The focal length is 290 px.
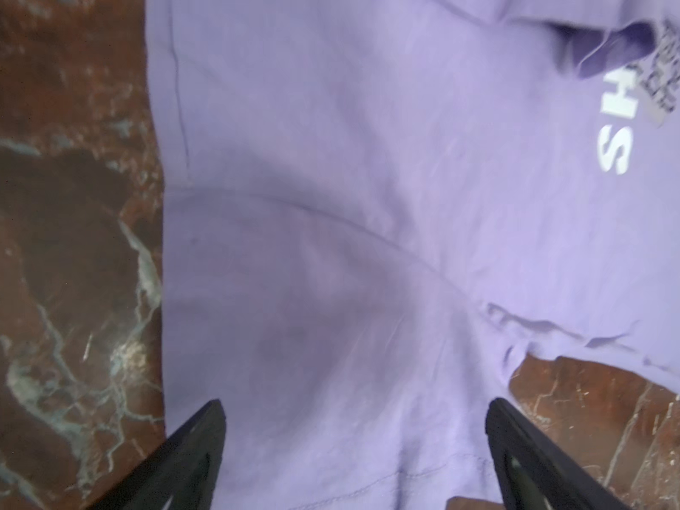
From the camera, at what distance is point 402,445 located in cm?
13.9

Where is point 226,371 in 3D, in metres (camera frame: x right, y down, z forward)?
(-0.042, 0.041, 0.111)

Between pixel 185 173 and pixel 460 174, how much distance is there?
11.6cm

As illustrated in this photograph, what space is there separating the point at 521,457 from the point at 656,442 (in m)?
0.266

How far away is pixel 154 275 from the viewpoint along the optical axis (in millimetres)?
101

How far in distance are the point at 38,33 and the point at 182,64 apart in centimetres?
3.6

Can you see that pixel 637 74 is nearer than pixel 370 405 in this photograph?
No

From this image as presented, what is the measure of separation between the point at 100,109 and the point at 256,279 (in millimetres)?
69

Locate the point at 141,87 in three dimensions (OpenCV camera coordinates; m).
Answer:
(-0.063, -0.050, 0.096)

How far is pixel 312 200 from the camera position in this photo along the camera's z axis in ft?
0.377

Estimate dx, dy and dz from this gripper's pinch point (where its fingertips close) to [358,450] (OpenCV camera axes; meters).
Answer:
(0.004, 0.033, 0.037)

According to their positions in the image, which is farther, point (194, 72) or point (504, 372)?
point (504, 372)

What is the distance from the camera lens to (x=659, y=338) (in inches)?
7.92

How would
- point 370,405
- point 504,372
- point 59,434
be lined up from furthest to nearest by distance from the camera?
point 504,372 > point 370,405 > point 59,434

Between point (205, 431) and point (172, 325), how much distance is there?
0.036 metres

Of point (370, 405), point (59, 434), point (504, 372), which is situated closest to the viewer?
point (59, 434)

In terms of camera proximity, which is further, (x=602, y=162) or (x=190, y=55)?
(x=602, y=162)

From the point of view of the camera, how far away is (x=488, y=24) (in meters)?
0.131

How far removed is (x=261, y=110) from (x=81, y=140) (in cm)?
5.5

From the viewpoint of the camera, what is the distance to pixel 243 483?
0.383ft

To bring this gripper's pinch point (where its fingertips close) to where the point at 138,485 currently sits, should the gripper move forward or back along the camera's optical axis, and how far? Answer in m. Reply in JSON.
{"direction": "back", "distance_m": 0.029}

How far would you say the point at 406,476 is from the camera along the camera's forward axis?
0.140 metres

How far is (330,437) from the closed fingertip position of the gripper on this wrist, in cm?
4.1

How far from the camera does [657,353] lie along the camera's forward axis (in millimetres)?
202

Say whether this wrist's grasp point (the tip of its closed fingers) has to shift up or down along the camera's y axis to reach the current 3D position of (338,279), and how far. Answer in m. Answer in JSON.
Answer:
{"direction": "up", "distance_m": 0.041}

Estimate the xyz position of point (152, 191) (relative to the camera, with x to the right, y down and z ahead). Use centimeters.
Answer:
(-6.2, -2.0, 9.9)

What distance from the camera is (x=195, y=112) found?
10.1 centimetres
